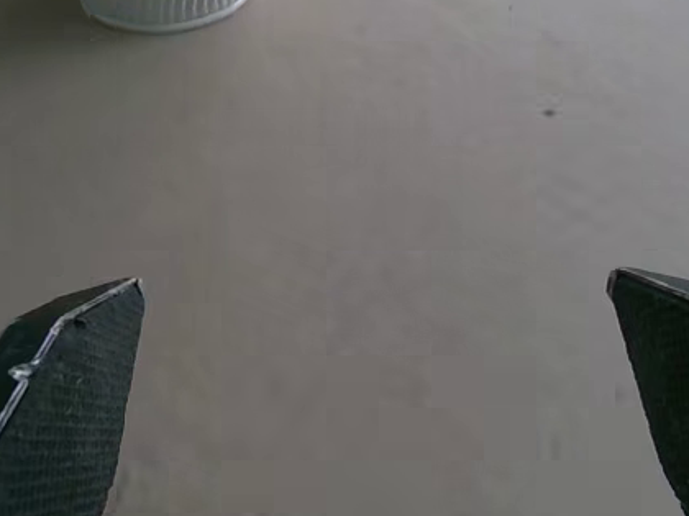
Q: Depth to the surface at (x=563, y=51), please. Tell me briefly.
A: The depth of the surface at (x=563, y=51) is 22cm.
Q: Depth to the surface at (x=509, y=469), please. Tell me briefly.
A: The depth of the surface at (x=509, y=469) is 14cm.
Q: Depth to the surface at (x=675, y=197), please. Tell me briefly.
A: The depth of the surface at (x=675, y=197) is 19cm.
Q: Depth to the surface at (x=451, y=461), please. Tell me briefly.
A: The depth of the surface at (x=451, y=461) is 15cm.
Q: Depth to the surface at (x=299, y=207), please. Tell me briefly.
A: The depth of the surface at (x=299, y=207) is 18cm.
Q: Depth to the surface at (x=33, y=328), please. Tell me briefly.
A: The depth of the surface at (x=33, y=328) is 7cm.
